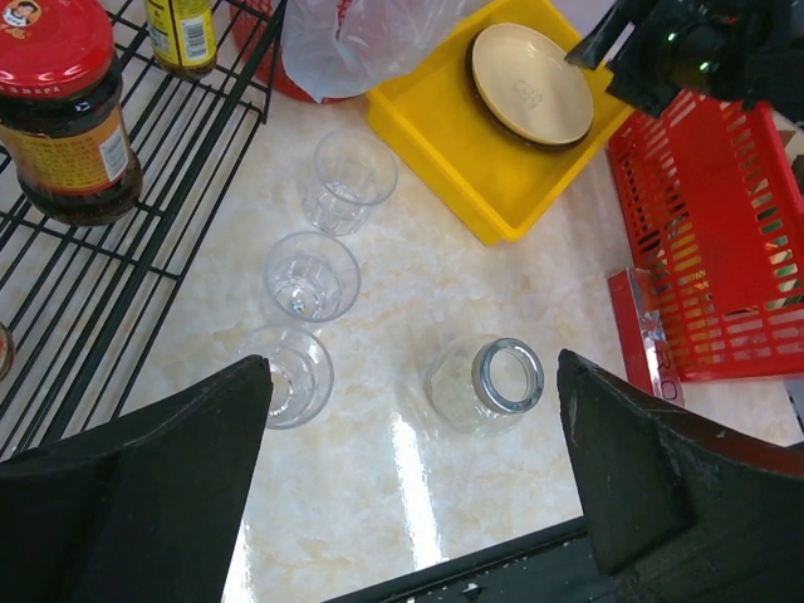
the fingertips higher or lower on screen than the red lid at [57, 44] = lower
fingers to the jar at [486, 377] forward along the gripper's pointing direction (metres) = 0.15
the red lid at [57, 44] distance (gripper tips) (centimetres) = 21
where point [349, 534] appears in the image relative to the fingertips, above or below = below
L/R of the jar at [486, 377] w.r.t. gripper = right
